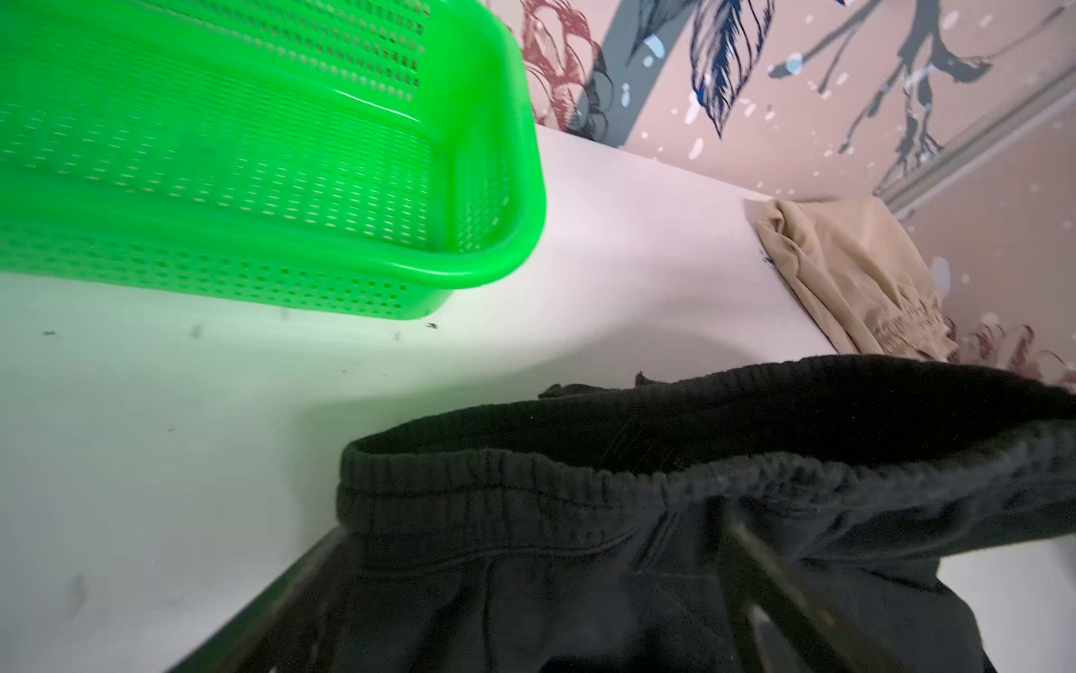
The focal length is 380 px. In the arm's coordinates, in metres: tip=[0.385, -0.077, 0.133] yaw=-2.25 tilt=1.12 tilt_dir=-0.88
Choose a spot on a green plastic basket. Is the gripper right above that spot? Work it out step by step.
Green plastic basket: at (286, 152)
Going straight down, the gripper lands at: (456, 574)
Error right in the image ≈ -0.142 m
Error up in the image ≈ 0.238 m
Image right, in the arm's axes = (cos(yaw), sin(yaw)) = (cos(-2.25), sin(-2.25)) = (-0.628, -0.778)
Image up, in the arm's axes = (-sin(yaw), cos(yaw)) = (0.778, -0.628)
Move = error right · image right + error up · image up = -0.142 · (-0.628, -0.778) + 0.238 · (0.778, -0.628) = (0.274, -0.039) m
Goal = tip + move = (0.385, -0.077) + (0.274, -0.039) = (0.659, -0.116) m
Length of the move = √(0.274² + (-0.039)²) = 0.277 m
Lined up (within 0.02 m)? 0.277 ≥ 0.02, so no
